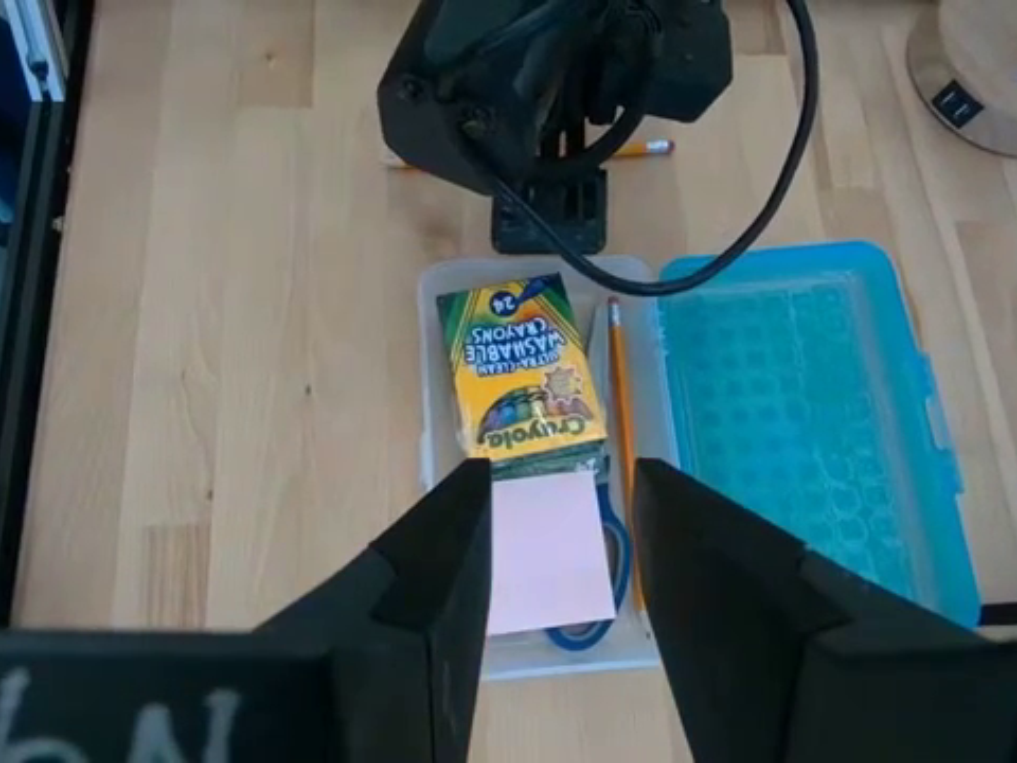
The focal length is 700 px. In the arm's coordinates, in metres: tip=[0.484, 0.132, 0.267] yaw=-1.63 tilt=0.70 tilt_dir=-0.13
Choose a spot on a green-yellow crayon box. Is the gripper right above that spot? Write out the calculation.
Green-yellow crayon box: pixel (528, 371)
Where the gripper would land: (469, 591)
Offset right in the image ≈ 0.028 m
Offset up in the image ≈ 0.108 m
Image right, in the arm's axes = (cos(yaw), sin(yaw)) = (cos(-1.63), sin(-1.63)) = (-0.059, -0.998)
Image up, in the arm's axes = (-sin(yaw), cos(yaw)) = (0.998, -0.059)
Move = offset right × image right + offset up × image up = 0.028 × (-0.059, -0.998) + 0.108 × (0.998, -0.059) = (0.106, -0.034) m
New position = tip + move = (0.484, 0.132) + (0.106, -0.034) = (0.590, 0.098) m
Length of the move = √(0.106² + (-0.034)²) = 0.111 m
Lined up (within 0.02 m)? 0.111 ≥ 0.02, so no
